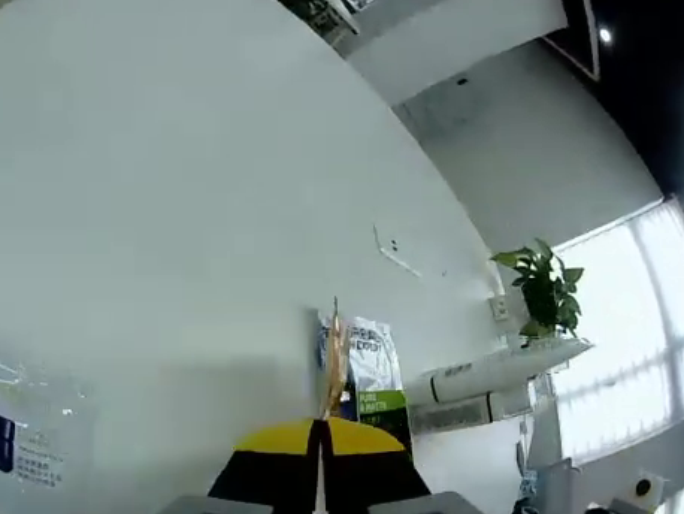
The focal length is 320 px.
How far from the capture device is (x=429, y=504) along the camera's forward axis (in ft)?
0.170

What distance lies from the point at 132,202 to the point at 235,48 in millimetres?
246

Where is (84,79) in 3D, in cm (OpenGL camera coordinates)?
(-14.9, 11.0, -11.8)

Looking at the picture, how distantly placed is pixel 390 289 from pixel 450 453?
0.227 metres

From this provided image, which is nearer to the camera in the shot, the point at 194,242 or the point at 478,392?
the point at 194,242

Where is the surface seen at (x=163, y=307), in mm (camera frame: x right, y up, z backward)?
(-82, -23, -128)

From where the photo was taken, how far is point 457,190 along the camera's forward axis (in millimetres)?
2705

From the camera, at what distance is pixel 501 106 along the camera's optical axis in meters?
2.603

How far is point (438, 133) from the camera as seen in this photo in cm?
294.8

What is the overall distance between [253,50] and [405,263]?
33.0 centimetres

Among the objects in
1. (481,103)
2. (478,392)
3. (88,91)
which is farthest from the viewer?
(481,103)

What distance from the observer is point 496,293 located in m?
1.214

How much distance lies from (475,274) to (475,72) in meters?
3.034

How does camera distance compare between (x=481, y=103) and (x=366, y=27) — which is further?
(x=481, y=103)

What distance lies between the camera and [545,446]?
167.3cm

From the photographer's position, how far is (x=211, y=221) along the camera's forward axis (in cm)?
17.2

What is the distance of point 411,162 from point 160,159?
657 millimetres

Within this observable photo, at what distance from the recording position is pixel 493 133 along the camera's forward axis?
8.534 feet

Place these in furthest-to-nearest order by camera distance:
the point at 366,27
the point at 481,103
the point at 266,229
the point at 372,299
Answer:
the point at 481,103, the point at 366,27, the point at 372,299, the point at 266,229

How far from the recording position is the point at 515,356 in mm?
228

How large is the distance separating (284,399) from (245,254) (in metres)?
0.089

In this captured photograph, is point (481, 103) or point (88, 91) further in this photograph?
point (481, 103)

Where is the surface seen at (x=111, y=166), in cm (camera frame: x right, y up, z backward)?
(-11.6, 4.9, -12.5)
